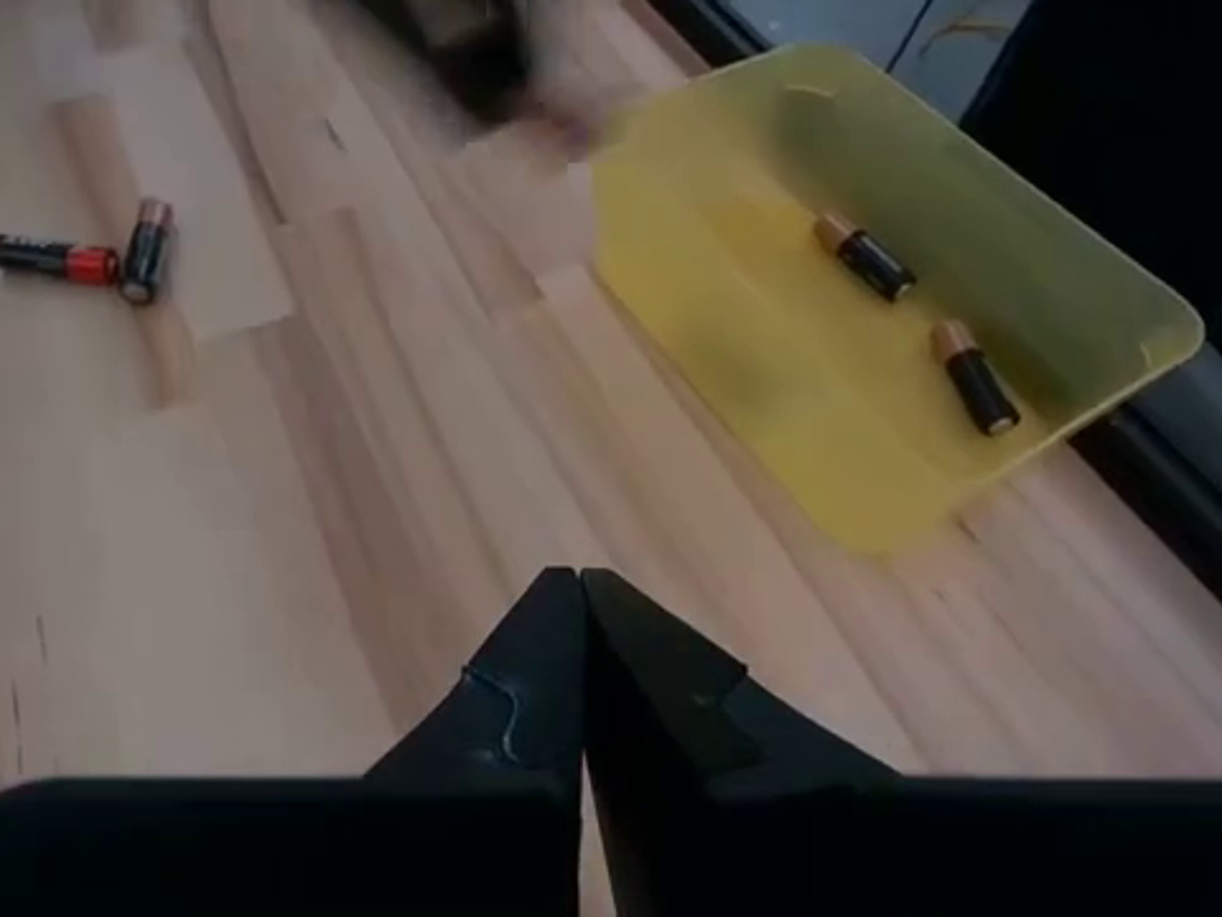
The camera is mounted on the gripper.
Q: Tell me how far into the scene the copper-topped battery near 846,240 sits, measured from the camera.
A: 34.9 centimeters
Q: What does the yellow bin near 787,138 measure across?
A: 19.1 centimeters
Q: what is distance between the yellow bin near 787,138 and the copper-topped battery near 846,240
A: 5.3 centimeters
